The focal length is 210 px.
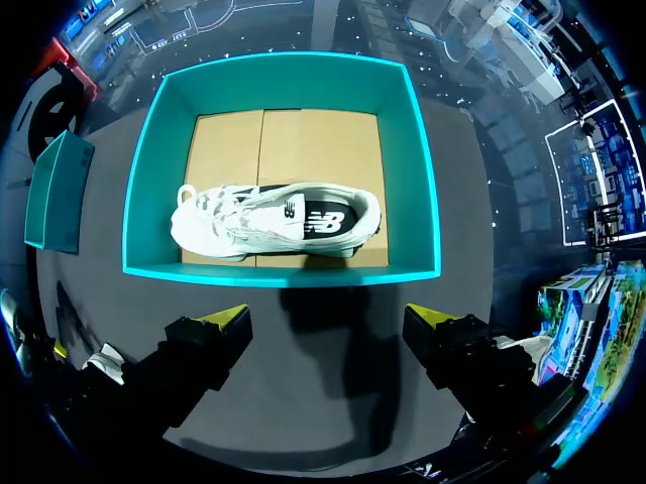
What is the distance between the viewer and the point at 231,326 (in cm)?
8.3

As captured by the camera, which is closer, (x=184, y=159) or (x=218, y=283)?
(x=218, y=283)

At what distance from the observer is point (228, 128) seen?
328 mm

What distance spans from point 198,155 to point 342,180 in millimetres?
265

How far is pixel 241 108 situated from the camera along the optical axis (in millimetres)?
324

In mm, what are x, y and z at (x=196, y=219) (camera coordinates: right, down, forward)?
(-167, -17, 235)

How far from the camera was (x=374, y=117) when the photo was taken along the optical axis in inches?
14.15

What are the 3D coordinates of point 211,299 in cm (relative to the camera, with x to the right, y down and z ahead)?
(-19.3, 11.2, 30.6)

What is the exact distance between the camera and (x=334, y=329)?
0.323 meters

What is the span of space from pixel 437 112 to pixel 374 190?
0.276 m

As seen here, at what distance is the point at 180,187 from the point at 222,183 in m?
0.083

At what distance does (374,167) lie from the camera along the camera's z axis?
13.76 inches

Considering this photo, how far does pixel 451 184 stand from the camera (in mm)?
374

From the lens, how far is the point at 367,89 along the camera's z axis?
28.8 cm

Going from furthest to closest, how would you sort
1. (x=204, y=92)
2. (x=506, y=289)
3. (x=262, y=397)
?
1. (x=506, y=289)
2. (x=262, y=397)
3. (x=204, y=92)

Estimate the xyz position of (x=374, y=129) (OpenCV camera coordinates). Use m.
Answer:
(0.087, -0.191, 0.357)

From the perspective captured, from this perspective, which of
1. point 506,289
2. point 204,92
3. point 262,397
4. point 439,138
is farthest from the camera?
point 506,289

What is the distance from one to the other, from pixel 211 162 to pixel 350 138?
249 mm

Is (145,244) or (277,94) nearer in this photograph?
(145,244)

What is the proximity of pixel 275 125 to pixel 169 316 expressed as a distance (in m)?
0.399

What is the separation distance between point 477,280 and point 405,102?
371mm

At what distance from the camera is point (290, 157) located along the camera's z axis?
33.6 centimetres

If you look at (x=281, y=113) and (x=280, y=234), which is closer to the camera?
(x=280, y=234)
